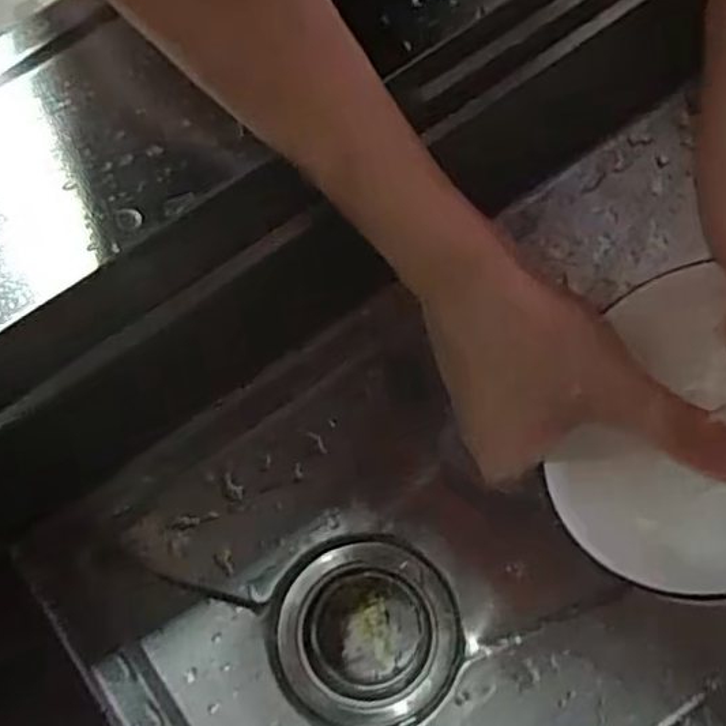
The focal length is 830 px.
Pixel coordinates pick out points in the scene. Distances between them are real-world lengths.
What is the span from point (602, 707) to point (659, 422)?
0.797ft

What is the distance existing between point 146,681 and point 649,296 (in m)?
0.360

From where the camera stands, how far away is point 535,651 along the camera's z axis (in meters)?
0.489

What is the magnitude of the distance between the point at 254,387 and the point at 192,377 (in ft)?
0.127

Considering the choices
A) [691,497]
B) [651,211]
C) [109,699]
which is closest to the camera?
[691,497]

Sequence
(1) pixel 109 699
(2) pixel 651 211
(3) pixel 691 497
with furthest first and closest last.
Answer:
(2) pixel 651 211
(1) pixel 109 699
(3) pixel 691 497

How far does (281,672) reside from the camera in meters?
0.500

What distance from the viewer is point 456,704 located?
483mm

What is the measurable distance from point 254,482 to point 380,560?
0.092 m

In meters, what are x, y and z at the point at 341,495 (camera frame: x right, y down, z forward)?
(-0.013, 0.082, 0.515)

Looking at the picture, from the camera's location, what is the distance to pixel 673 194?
21.08 inches

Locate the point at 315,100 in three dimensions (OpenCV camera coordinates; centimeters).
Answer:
(-1.6, -9.0, 28.8)

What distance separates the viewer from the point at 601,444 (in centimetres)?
33.2

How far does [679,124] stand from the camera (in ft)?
1.794

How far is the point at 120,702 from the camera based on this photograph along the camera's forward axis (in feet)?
1.589

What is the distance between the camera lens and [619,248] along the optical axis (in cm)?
52.8

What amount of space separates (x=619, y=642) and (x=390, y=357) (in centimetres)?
22.0

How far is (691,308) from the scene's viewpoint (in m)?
0.341

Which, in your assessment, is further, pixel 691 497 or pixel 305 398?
pixel 305 398

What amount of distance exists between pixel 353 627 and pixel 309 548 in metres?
0.080

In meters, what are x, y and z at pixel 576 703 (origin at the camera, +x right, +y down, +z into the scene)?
(0.125, 0.199, 0.476)

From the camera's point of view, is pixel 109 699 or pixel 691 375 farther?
pixel 109 699

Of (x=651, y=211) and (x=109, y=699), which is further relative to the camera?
(x=651, y=211)
